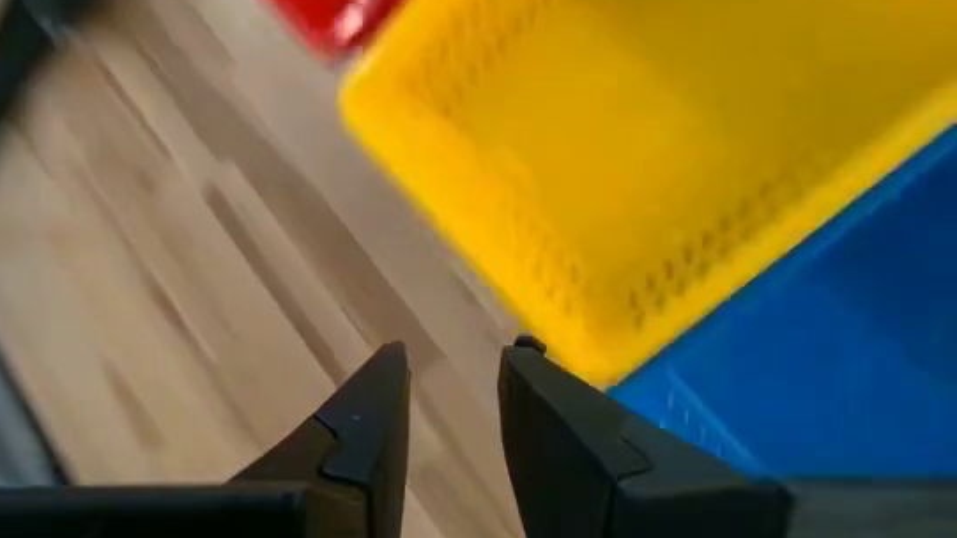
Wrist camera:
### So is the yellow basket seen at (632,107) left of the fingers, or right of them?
right

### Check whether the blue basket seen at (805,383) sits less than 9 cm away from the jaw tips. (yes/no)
no

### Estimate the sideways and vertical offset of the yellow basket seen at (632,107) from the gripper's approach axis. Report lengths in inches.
right: 2.7 in and up: 1.5 in

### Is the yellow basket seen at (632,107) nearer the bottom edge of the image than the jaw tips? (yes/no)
no

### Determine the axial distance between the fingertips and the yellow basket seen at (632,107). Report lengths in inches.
4.2 in

